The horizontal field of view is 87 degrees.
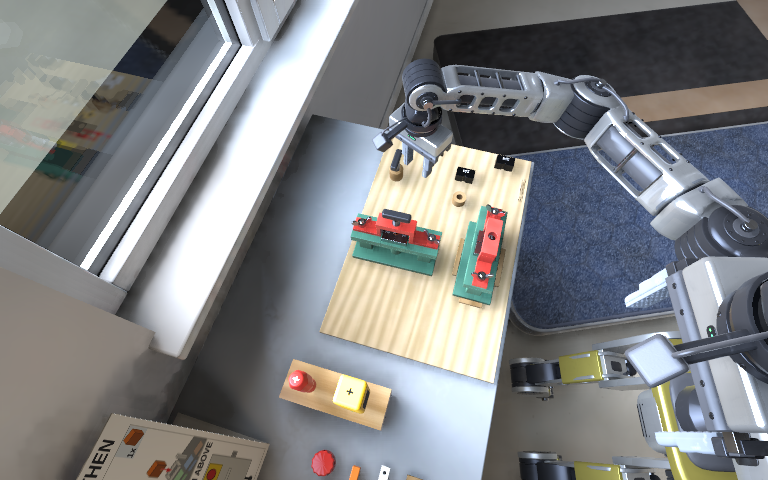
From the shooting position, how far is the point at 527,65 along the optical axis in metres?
2.118

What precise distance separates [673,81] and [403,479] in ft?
7.511

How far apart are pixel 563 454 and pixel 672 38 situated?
2.169 metres

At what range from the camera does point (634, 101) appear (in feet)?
6.545

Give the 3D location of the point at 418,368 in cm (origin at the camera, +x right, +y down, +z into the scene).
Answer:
(6.9, 25.6, 81.4)

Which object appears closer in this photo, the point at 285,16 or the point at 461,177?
the point at 461,177

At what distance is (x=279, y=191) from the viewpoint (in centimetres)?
99.8

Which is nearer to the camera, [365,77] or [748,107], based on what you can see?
[365,77]

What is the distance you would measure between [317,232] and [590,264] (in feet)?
3.943

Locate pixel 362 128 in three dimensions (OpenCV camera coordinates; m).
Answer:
(-0.057, -0.294, 1.076)

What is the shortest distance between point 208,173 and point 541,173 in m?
1.451

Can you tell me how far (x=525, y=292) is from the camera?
1590 millimetres

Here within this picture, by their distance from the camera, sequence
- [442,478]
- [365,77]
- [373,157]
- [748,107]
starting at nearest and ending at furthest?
[442,478], [373,157], [365,77], [748,107]

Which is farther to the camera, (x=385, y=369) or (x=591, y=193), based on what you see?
(x=591, y=193)

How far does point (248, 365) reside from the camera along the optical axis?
2.703 ft

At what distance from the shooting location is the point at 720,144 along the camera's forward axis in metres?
1.868

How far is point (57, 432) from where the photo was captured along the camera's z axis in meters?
0.561

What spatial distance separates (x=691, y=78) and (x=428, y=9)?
1466 millimetres

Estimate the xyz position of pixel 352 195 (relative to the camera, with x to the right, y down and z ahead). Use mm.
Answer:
(-76, -108, 989)

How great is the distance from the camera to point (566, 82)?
661mm

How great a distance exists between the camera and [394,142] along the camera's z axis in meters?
1.039

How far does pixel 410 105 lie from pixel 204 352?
2.077ft

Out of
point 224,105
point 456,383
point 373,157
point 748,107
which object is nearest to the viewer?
point 456,383
